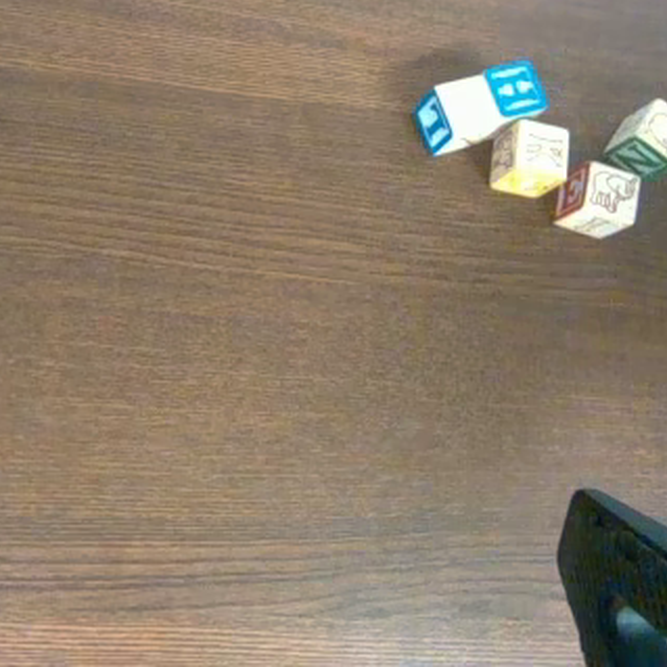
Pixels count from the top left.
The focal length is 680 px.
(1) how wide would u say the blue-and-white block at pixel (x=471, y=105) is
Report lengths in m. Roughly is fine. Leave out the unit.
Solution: 0.03
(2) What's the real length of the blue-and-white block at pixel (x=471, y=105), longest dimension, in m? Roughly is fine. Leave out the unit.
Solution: 0.07
